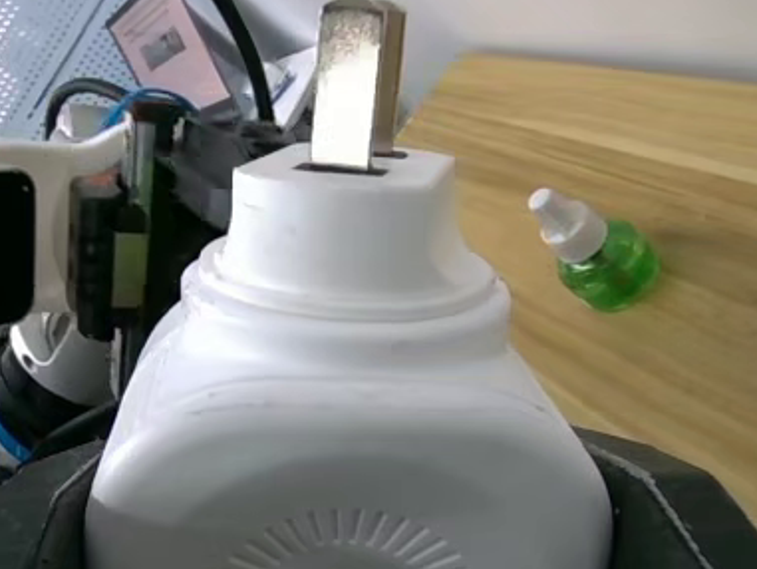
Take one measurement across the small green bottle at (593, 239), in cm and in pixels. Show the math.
Physical size ≈ 3.8 cm
Edge pixels: (559, 274), (614, 219)
Size in the image = sqrt((614 - 559)^2 + (274 - 219)^2) = 78 px
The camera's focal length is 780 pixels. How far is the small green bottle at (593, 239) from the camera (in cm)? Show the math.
Distance from the camera = focal length * physical size / size in the image = 780 * 3.8 / 78 = 38.0 cm
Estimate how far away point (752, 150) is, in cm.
39.8
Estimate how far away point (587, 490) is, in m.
0.076
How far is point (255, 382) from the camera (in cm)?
7.4
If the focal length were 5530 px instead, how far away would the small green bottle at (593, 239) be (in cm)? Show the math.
Distance from the camera = focal length * physical size / size in the image = 5530 * 3.8 / 78 = 269.4 cm
